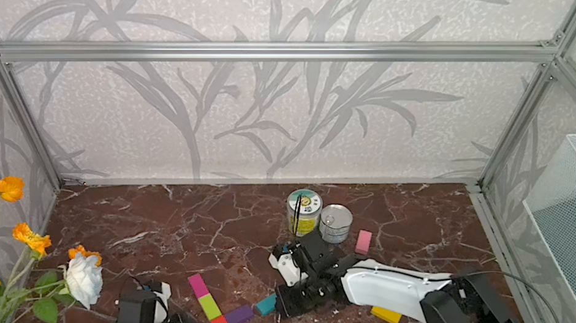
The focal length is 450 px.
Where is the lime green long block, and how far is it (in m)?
(213, 311), 0.973 m
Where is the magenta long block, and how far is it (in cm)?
(199, 286), 100.6 cm
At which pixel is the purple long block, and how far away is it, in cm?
(245, 314), 97.5 cm
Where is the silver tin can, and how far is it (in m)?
(335, 221), 1.075 m
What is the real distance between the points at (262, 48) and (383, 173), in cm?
51.4
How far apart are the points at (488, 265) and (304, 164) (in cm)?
51.7
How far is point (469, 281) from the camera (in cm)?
55.5
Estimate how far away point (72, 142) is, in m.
1.166
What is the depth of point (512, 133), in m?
1.116
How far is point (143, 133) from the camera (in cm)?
115.4
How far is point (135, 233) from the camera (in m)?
1.121
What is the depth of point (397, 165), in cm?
124.5
